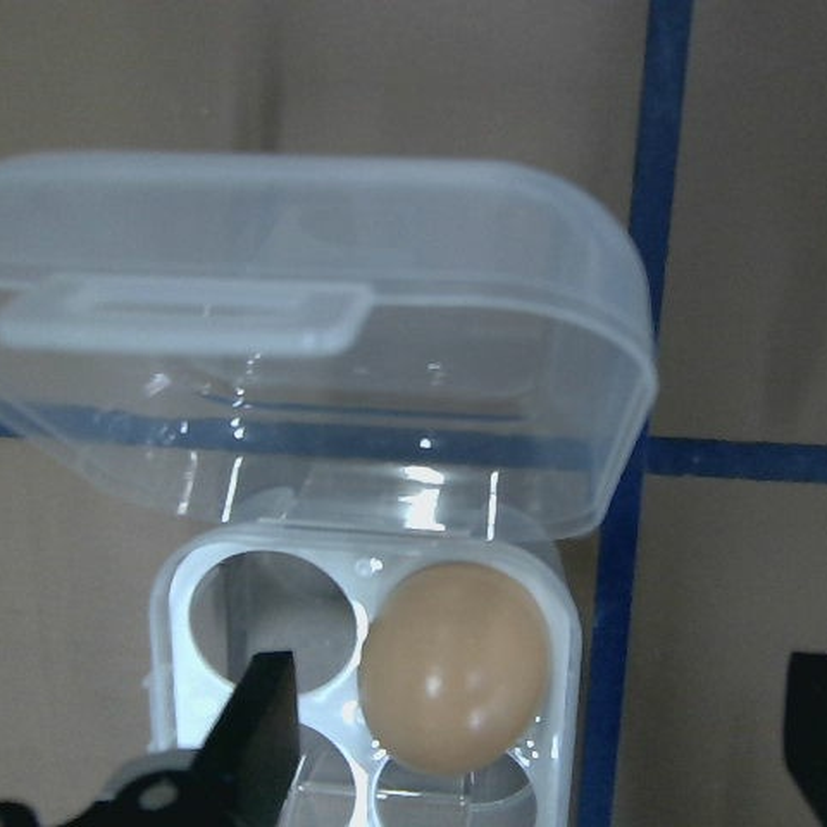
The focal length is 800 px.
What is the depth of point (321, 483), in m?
0.20
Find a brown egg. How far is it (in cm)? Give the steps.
Location: (455, 655)
Edge pixels: (453, 564), (453, 774)
Size in the image = 774 - 564 = 210 px
True size ≈ 4.2 cm
Distance from the camera = focal length × true size / size in the image = 800 × 4.2 / 210 = 16.0 cm
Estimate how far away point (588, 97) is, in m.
0.18
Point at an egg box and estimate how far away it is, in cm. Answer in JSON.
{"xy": [374, 366], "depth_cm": 20.3}
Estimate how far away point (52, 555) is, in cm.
22.3
